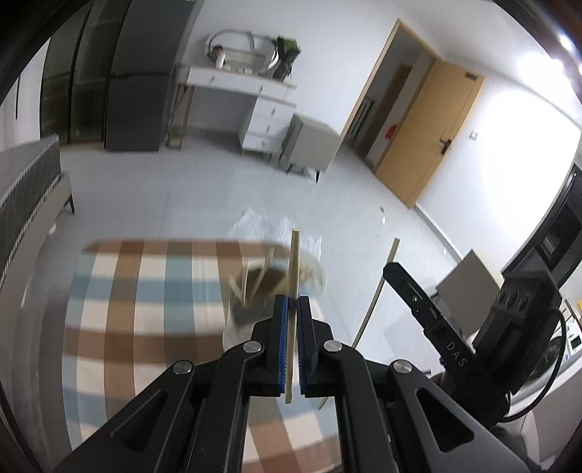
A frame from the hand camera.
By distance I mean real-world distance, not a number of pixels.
### Measure point (381,240) to point (290,76), straight line. Roughly is fine. Write numbers in words.
six feet

### Which of these two is further from the camera: point (381,240), point (363,113)?
point (363,113)

### how about point (283,302), is it farther than 0.7 feet from the camera
(yes/no)
no

### What's the camera-distance offset of point (418,193) beyond point (290,76)? Roughly is fine. Write numbers in words.
two feet

### Point (378,273) to point (418,193), how far? Roughly is fine. Write numbers in words.
six feet

